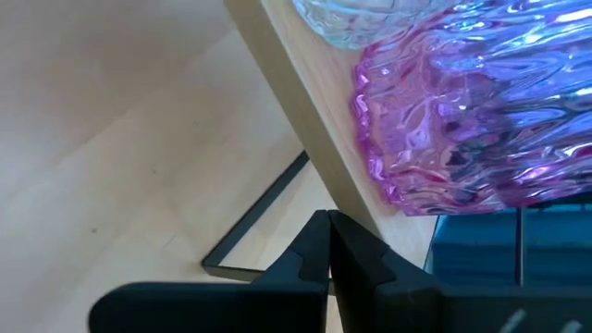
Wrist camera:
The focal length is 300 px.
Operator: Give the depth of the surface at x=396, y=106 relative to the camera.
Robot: About 0.104 m from the camera.
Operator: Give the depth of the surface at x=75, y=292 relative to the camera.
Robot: About 0.152 m from the camera.
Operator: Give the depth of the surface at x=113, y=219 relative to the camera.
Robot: About 0.170 m from the camera.
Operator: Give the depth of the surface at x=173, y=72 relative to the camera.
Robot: About 0.211 m from the camera.
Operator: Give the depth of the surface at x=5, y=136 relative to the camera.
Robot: About 0.142 m from the camera.
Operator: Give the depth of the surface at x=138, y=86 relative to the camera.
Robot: About 0.191 m from the camera.
